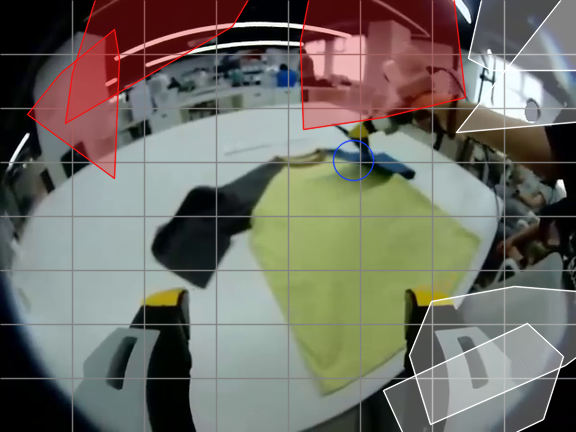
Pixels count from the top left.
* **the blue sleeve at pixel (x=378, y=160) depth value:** 0.457 meters
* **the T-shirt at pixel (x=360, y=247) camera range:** 0.253 meters
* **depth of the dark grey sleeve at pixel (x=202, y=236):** 0.252 meters
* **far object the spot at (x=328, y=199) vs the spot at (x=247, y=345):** The spot at (x=328, y=199)
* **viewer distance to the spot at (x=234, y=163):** 0.444 meters
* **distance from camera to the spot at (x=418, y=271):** 0.217 meters
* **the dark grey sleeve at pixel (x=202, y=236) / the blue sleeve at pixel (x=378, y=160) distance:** 0.441 meters
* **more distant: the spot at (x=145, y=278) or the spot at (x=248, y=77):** The spot at (x=248, y=77)
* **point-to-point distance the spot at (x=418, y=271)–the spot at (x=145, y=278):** 0.388 meters
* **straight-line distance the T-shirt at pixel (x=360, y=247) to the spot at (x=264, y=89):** 2.401 meters
